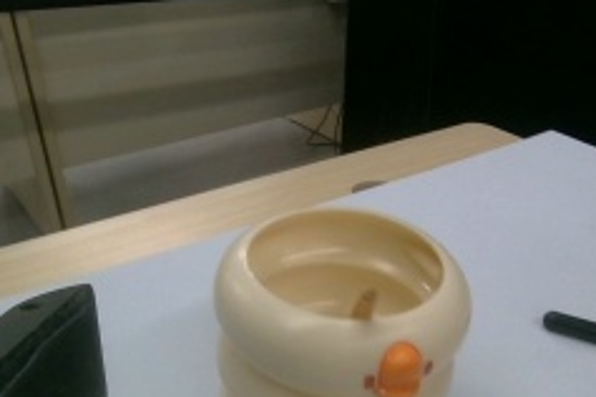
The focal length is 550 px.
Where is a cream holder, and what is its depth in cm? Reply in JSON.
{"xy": [335, 252], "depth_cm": 25.7}
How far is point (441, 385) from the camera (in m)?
0.222
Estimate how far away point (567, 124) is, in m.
1.169
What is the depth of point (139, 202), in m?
1.665
